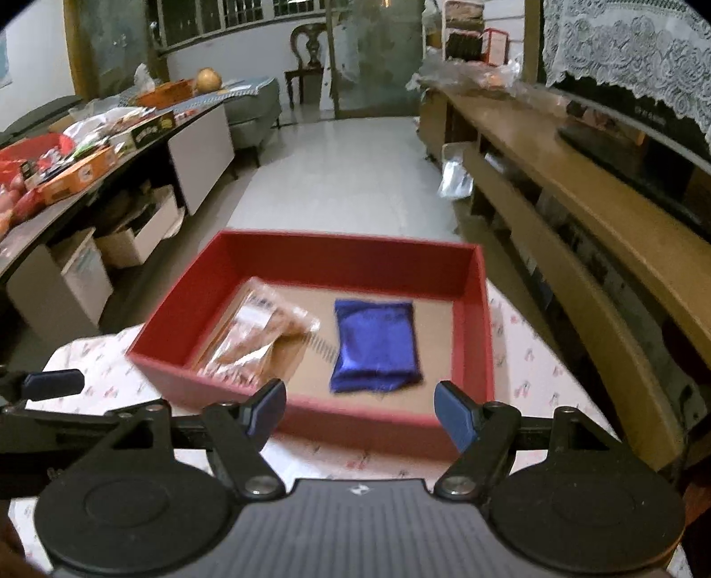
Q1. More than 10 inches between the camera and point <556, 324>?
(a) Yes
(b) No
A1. a

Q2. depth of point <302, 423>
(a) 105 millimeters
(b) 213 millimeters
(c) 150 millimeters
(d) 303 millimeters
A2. b

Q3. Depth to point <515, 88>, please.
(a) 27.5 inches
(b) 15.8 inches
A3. a

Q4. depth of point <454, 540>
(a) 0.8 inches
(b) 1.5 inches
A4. b

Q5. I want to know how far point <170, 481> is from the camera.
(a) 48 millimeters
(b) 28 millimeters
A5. a

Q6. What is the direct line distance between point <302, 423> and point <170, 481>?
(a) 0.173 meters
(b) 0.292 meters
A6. a

